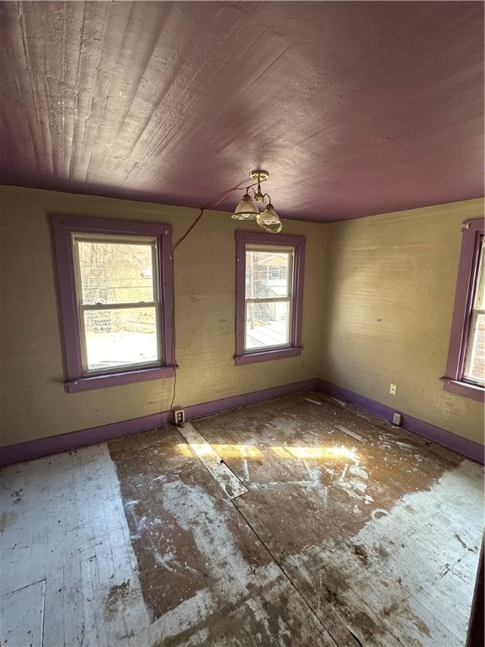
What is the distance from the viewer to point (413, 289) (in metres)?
3.01

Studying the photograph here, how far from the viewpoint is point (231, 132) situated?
4.51 feet

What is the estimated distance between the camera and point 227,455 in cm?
270

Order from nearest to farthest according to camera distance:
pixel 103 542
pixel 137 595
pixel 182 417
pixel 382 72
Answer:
pixel 382 72
pixel 137 595
pixel 103 542
pixel 182 417

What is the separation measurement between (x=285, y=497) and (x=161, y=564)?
94 centimetres

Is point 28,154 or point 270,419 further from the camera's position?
point 270,419

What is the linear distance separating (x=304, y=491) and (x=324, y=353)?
216 centimetres

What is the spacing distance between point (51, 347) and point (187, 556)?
1.96m

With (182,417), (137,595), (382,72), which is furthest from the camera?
(182,417)

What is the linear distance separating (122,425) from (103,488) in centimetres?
75

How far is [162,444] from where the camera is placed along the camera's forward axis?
2854 mm

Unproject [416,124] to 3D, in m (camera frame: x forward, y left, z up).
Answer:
(1.28, -0.75, 0.85)

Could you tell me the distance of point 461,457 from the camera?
8.74 ft

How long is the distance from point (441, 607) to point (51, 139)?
9.84 feet

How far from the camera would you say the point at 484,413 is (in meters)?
2.56

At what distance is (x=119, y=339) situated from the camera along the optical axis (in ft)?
9.70

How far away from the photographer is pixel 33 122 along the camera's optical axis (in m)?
1.30

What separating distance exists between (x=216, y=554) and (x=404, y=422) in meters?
2.35

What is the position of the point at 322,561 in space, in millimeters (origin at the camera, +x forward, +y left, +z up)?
(1705, -454, -1357)

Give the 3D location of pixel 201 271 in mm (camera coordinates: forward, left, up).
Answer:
(3180, 434, 551)

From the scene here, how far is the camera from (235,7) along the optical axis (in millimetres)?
725

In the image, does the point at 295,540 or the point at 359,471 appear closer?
the point at 295,540
